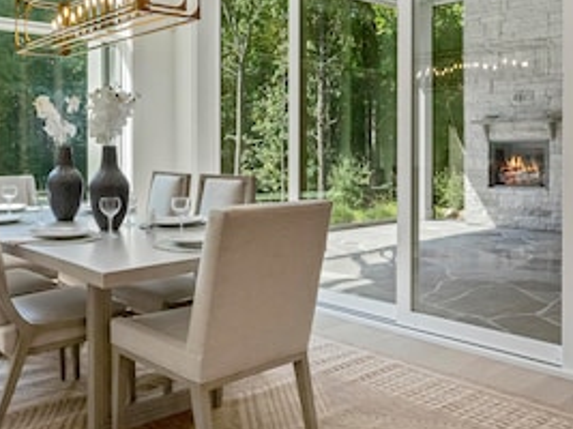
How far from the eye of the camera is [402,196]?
3.90 metres

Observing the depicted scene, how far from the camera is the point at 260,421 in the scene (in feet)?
8.61

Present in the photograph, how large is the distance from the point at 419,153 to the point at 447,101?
1.12ft

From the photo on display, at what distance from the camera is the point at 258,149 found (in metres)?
4.90

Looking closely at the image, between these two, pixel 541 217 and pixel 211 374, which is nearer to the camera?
pixel 211 374

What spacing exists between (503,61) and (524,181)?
0.65 meters

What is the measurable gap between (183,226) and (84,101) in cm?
246

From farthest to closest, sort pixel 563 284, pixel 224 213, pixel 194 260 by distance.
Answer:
pixel 563 284 → pixel 194 260 → pixel 224 213

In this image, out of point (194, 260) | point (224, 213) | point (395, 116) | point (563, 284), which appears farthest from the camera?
point (395, 116)

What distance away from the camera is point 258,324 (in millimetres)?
2107

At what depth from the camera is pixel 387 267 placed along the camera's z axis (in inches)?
163

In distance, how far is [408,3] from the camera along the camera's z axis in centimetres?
374

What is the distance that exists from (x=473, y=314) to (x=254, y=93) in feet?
7.63

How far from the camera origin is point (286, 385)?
9.95ft

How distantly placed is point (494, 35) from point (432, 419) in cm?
203

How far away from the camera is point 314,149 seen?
4.48 m

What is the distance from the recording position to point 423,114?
3787 mm

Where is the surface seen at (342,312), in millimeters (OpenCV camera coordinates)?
(349, 630, 4317)

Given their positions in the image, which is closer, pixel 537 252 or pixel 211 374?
pixel 211 374

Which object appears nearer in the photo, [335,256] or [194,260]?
[194,260]

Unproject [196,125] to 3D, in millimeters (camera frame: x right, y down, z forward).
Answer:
(-787, -774, 5301)

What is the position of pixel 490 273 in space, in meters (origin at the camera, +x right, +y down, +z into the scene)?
(1.12, 0.31, 3.70)

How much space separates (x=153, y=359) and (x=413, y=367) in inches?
63.1
